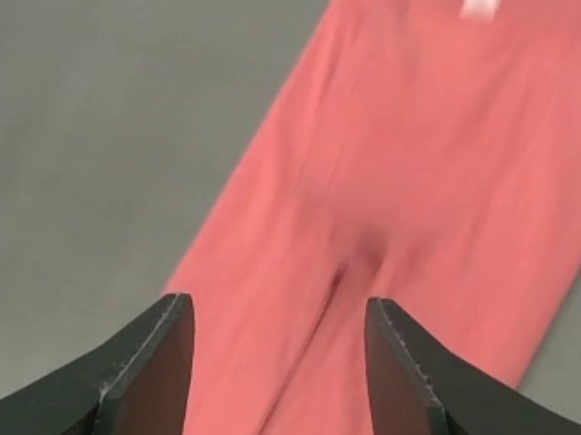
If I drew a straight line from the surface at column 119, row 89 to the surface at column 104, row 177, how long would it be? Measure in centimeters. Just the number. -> 8.4
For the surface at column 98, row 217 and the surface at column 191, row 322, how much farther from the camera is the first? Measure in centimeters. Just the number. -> 41.3
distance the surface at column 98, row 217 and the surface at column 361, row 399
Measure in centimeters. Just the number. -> 26.4
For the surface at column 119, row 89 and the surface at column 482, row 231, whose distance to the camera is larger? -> surface at column 119, row 89
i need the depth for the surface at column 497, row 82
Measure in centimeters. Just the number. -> 48.0
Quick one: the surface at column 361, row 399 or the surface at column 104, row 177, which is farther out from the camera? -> surface at column 104, row 177
